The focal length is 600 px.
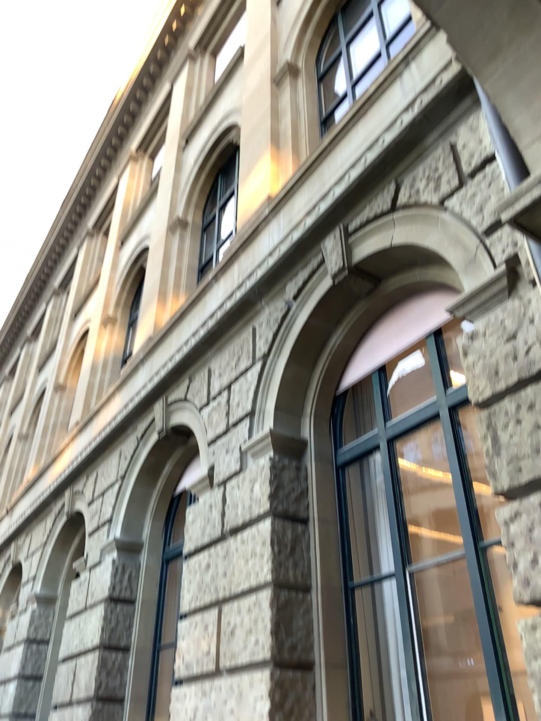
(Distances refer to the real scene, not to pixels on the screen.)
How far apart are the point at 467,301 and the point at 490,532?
1.34 m

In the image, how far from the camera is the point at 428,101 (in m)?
4.25

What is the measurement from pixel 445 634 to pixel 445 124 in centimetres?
338

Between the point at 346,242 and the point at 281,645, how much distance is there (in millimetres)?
3097

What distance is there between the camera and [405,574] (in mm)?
4082

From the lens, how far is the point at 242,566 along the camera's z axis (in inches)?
184

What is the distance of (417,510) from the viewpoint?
4238mm

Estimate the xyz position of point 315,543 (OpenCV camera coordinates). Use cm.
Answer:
(35, 145, 458)

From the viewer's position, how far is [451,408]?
4.01 meters

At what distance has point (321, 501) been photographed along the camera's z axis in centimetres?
477

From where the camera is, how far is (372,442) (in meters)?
4.78

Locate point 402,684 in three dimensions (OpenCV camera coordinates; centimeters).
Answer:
(85, 212, 384)

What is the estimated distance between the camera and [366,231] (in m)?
4.74

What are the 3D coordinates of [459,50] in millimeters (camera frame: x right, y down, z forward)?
(838, -1335, 2645)

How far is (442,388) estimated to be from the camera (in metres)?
4.23

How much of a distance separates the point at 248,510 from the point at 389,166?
9.79 feet

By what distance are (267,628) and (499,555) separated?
6.54ft

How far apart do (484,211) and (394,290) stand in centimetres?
128
